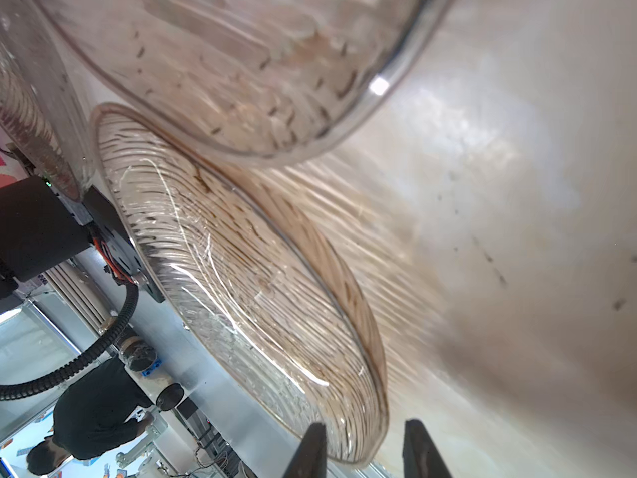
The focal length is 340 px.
Estimate depth: the spot at (x=76, y=429). (Unit: cm) Number only. 229.1
What's the distance from my viewpoint to the spot at (x=636, y=395)? (Unit: cm) Number only. 5.8
Depth to the spot at (x=116, y=430), please. (Unit: cm) Number only. 233.5
what depth is the spot at (x=599, y=454) at
(Unit: cm) Number only. 7.1
